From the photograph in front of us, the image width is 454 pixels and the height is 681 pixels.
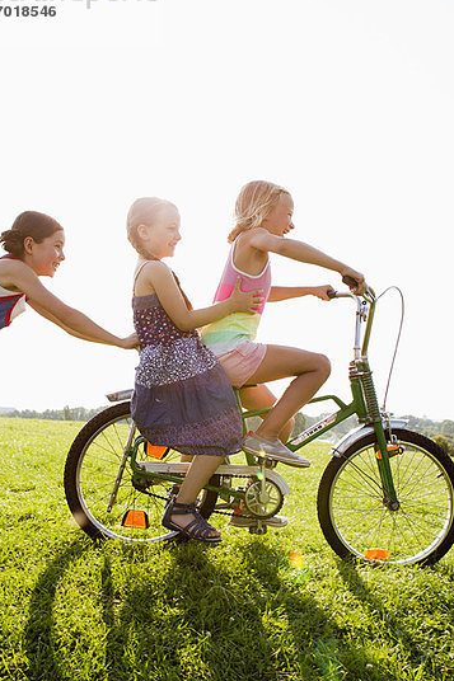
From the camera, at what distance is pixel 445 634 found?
284 cm

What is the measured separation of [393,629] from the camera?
2.84 metres

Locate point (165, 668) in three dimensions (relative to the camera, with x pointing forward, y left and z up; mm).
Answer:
(2369, 271, -1457)

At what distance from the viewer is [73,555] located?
3.40m

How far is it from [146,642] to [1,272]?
7.05ft

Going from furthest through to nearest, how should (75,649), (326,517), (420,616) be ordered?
(326,517), (420,616), (75,649)

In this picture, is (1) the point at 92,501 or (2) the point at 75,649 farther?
(1) the point at 92,501

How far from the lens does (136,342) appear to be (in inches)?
134

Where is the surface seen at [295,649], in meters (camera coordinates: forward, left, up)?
(2.57, -0.33, -1.49)

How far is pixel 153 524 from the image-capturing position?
3.97m

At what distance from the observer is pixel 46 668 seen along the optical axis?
2.35m

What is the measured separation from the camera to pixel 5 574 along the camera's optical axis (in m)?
3.10

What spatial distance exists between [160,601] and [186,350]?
140 cm

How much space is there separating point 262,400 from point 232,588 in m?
1.16

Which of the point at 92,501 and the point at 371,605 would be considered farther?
the point at 92,501

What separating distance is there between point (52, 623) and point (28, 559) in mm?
809

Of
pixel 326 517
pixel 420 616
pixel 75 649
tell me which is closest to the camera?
pixel 75 649

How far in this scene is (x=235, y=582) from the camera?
3144mm

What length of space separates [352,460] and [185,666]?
1735mm

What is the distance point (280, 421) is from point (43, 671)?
1801 mm

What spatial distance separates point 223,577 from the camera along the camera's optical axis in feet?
10.4

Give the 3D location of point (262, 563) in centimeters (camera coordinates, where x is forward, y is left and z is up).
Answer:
(341, -23, -143)

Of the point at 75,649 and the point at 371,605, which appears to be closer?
the point at 75,649
